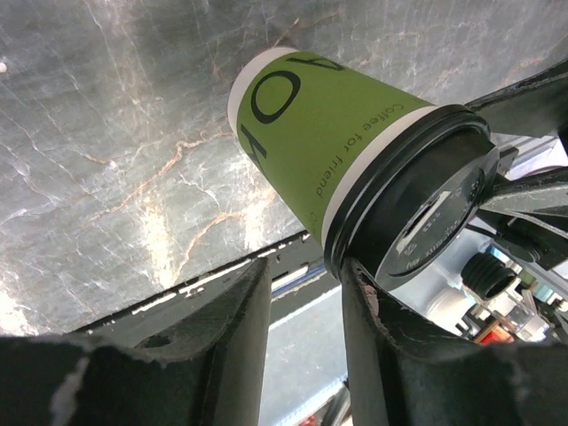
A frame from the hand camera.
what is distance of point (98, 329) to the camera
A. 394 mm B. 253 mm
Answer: B
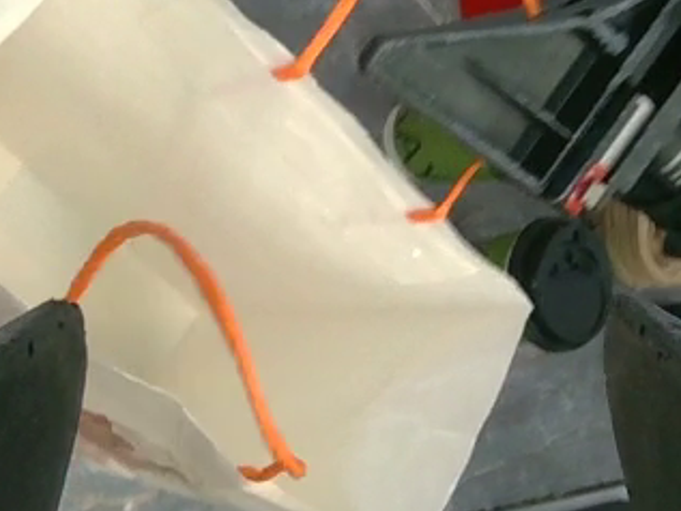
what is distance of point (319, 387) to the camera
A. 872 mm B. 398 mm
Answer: B
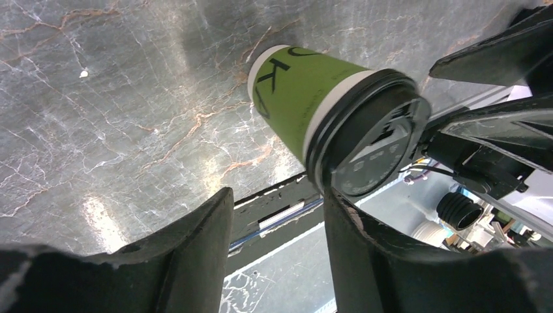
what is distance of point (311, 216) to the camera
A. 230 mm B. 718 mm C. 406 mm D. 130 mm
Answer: C
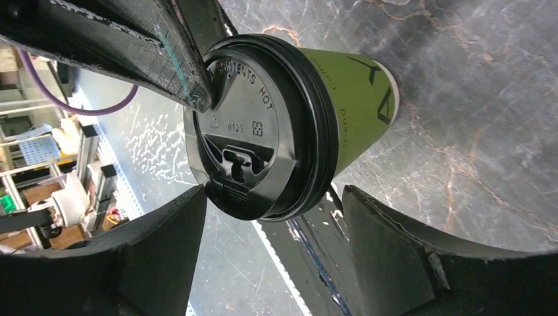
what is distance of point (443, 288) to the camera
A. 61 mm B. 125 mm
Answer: A
